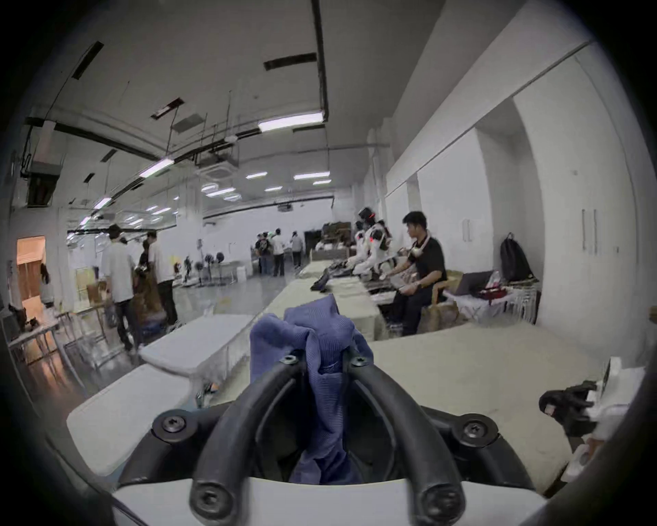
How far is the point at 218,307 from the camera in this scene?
3636 millimetres

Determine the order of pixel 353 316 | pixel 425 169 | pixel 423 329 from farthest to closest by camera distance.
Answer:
pixel 425 169, pixel 423 329, pixel 353 316

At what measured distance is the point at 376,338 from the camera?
1.559 metres

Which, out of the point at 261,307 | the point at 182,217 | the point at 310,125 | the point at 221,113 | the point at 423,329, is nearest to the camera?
the point at 423,329

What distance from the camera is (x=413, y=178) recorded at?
141.80 inches

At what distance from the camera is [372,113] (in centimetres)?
508.4

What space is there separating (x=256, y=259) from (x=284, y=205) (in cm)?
246.7

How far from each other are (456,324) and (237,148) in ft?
25.823

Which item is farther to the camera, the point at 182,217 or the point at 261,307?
the point at 182,217

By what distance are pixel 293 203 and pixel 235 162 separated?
3.463m

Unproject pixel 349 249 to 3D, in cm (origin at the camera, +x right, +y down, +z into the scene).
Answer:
(63.0, -45.2, 570.9)

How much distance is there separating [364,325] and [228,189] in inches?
286.54

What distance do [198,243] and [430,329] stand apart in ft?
27.370

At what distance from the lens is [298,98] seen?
13.285ft

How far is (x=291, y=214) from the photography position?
303.56 inches

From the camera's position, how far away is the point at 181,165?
234.46 inches

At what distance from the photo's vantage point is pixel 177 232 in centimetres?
637.6

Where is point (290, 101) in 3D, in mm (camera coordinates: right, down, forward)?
(-1083, -4570, 4159)

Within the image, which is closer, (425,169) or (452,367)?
(452,367)

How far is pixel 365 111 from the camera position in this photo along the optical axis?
4.939 metres

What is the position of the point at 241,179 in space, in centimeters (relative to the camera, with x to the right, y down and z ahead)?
(-360.5, -349.7, 706.7)

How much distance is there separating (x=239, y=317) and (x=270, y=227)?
6.906 meters
